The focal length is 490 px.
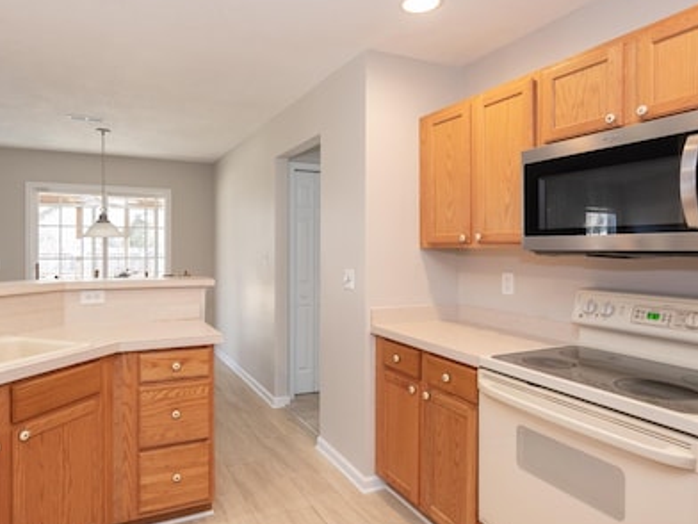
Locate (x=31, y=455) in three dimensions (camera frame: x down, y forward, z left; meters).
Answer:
(0.72, 1.78, 1.19)

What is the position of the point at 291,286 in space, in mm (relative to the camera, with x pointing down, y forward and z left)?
(201, 4161, 510)

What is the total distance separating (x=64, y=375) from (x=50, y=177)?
171 inches

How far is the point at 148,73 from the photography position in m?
2.96

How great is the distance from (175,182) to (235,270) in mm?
1590

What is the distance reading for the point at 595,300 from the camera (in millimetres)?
2102

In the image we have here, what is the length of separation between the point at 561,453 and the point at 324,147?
2180 millimetres

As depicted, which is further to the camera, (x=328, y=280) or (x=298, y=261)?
(x=298, y=261)

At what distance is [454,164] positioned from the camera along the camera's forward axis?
2511 mm

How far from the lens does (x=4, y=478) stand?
1.68m

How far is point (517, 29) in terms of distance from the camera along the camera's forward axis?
2451 mm

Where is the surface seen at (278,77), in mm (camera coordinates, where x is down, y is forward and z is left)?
(-1178, 3037, 456)

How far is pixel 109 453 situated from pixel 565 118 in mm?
2424

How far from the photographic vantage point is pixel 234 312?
5.29m

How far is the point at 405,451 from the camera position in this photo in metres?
2.45

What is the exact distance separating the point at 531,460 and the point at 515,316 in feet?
3.14

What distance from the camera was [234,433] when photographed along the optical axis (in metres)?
3.49

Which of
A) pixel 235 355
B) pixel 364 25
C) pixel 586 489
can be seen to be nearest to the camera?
pixel 586 489

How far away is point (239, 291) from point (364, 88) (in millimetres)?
3040

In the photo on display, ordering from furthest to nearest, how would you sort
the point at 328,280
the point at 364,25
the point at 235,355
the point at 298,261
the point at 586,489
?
1. the point at 235,355
2. the point at 298,261
3. the point at 328,280
4. the point at 364,25
5. the point at 586,489

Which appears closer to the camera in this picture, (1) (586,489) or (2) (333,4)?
(1) (586,489)

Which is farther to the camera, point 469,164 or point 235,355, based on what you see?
point 235,355

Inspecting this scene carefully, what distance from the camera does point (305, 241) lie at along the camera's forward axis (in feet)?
13.7
